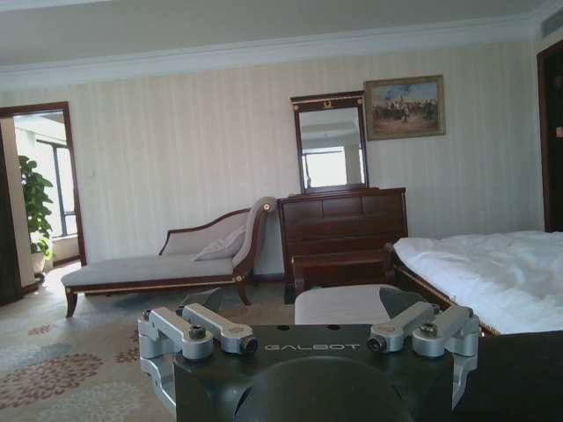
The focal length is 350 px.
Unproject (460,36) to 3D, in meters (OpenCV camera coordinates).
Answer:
(1.769, -1.793, 3.445)

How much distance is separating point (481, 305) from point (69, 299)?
10.105 ft

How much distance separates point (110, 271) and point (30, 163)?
2.343 meters

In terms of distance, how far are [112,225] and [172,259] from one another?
95.8 centimetres

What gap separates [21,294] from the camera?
11.966 ft

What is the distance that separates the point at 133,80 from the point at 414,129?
2898 mm

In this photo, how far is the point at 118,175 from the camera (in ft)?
11.605

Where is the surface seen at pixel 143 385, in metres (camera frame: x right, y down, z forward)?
(-0.697, 0.849, 1.718)

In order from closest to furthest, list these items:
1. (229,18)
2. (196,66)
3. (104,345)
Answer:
1. (104,345)
2. (229,18)
3. (196,66)

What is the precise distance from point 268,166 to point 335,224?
0.956m

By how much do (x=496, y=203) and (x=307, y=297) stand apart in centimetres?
294.5

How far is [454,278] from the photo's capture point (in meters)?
1.041

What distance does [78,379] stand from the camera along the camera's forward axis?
1828mm

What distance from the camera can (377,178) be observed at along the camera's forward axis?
356.0cm

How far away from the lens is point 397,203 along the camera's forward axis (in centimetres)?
308.3

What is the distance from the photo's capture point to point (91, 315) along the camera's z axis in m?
2.924

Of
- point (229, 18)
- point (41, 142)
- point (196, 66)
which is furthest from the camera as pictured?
point (41, 142)

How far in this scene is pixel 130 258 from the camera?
134.96 inches

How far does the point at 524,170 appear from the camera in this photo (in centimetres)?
351.9

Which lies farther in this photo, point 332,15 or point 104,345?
point 332,15

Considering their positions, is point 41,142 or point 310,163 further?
point 41,142

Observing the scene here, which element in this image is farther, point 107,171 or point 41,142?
point 41,142

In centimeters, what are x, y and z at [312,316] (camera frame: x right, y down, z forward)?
(10.8, 37.4, 127.9)
